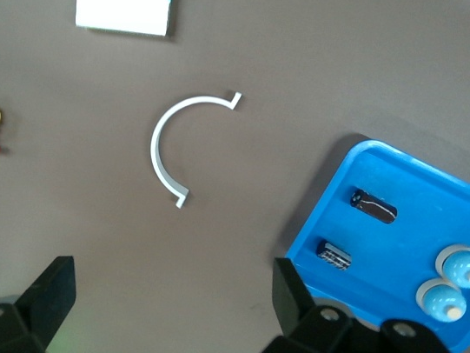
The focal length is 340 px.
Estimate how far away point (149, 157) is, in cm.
54.3
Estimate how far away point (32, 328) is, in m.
0.11
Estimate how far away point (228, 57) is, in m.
0.50
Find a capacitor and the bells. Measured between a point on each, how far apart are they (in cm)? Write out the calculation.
Capacitor: at (373, 204), depth: about 50.1 cm
Bells: at (457, 266), depth: about 50.5 cm
Difference in the image plane: about 16.1 cm
Depth difference = 50.5 - 50.1 = 0.4 cm
Straight-line distance = sqrt(difference in the image plane^2 + depth difference^2) = sqrt(16.1^2 + 0.4^2) = 16.1 cm
